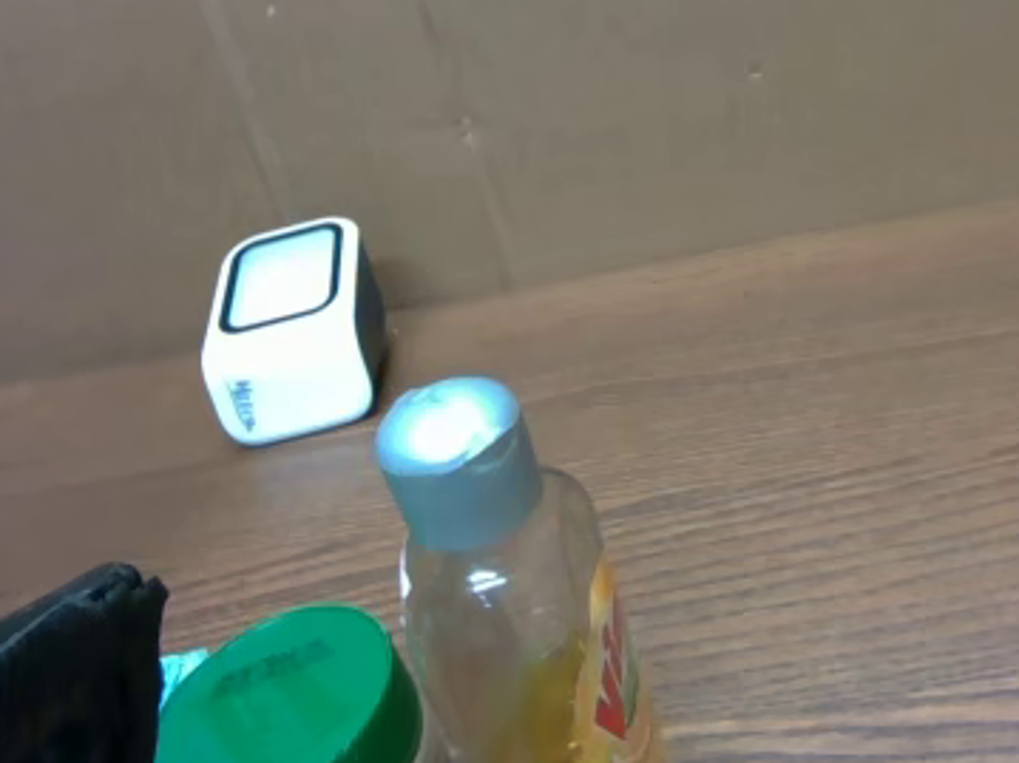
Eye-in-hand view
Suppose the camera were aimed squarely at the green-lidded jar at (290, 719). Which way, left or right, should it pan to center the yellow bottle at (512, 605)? right
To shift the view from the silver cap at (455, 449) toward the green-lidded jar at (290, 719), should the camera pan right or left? left
